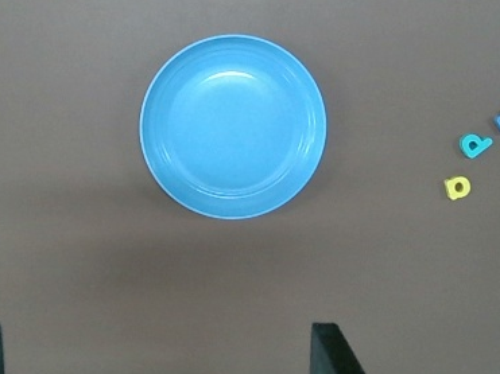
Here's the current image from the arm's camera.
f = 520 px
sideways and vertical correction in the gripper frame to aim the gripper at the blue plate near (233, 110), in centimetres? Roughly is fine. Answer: Right: 6 centimetres / up: 6 centimetres
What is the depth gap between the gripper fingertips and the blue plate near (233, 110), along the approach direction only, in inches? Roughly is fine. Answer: 16 inches
